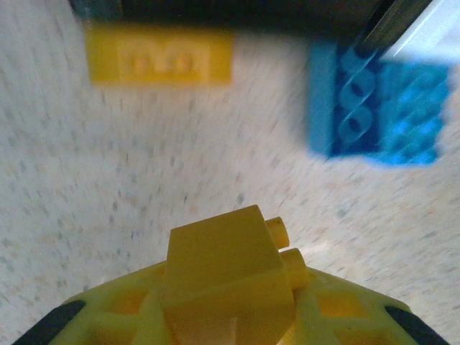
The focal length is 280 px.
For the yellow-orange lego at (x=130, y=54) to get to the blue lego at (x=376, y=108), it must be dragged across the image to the right.
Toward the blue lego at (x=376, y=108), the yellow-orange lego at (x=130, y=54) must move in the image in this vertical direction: down.
